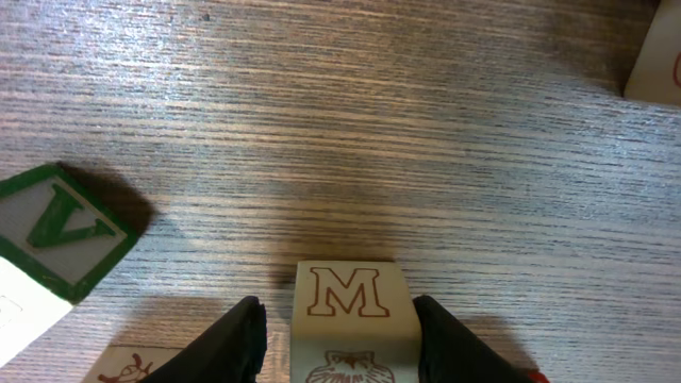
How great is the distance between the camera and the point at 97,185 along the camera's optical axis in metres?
0.093

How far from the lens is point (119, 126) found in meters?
0.088

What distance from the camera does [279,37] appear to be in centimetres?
8.3

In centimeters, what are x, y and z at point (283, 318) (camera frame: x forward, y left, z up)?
(11.3, 1.9, -4.1)

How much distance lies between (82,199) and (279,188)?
5.1cm

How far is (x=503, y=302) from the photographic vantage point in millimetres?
115

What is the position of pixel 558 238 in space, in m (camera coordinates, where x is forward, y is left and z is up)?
(0.107, -0.067, -0.014)

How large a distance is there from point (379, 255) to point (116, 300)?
0.275ft

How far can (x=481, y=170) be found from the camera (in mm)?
98

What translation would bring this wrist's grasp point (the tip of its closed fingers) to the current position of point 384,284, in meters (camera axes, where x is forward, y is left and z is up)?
(-0.002, -0.012, 0.009)

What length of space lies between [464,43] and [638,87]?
0.152ft

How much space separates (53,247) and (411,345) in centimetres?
8.2

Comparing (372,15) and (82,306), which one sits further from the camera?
(82,306)

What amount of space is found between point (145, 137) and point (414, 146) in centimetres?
7.1

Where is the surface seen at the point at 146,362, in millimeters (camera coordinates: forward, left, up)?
(110, 63, -54)

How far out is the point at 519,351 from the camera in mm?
124

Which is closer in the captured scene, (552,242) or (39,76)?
(39,76)

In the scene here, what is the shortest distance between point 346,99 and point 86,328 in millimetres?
110

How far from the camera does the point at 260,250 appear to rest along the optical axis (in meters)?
0.104

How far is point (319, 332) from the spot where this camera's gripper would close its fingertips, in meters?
0.018

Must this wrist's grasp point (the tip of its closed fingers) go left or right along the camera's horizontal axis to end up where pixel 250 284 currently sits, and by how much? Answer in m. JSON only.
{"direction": "left", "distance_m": 0.028}

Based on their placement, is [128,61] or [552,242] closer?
[128,61]

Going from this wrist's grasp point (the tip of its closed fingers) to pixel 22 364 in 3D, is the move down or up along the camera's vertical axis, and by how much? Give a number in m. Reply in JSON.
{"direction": "down", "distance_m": 0.024}

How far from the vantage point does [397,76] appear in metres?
0.087

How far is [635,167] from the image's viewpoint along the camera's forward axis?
0.326 ft
